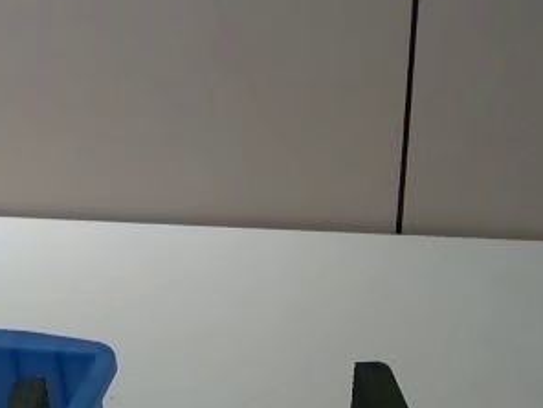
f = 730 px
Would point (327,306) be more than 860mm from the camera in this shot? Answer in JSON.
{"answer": false}
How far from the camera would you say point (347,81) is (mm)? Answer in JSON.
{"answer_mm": 542}
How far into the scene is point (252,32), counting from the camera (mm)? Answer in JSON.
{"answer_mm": 533}
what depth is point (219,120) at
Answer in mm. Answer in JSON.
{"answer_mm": 566}
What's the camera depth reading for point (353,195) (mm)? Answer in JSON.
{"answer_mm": 580}
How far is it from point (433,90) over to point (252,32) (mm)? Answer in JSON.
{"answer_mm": 138}
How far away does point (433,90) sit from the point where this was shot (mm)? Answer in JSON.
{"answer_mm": 538}
